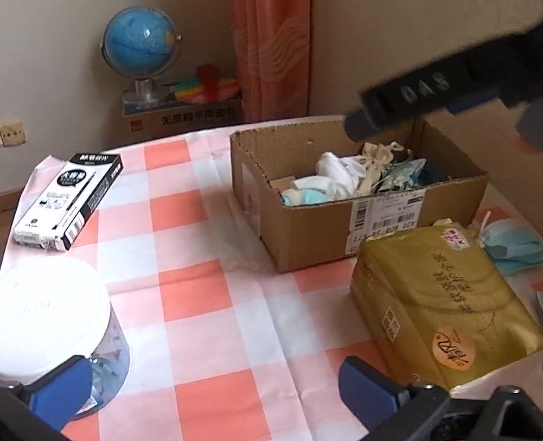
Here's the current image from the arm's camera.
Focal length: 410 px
**How far is the white lid located at (39, 304) from the gold tissue pack located at (440, 301)? No need to be exact. Tell me briefly.**
~0.26 metres

**Distance of the gold tissue pack located at (440, 301) from the lens? No need to be exact. Tell me briefly.**
The gold tissue pack located at (440, 301) sits about 0.25 metres away.

**Say which is more distant from the camera: the pink-and-white checked tablecloth located at (199, 291) or the point at (378, 401). Tell me briefly.**
The pink-and-white checked tablecloth located at (199, 291) is deeper.

**The pink-and-white checked tablecloth located at (199, 291) and the black-and-white pen box located at (69, 198): distance? No need to be exact. Tell me briefly.**
About 0.19 metres.

**How far into the scene is the black-and-white pen box located at (69, 198), counting from the camera? No need to be exact. Tell me briefly.**
0.40 metres from the camera.

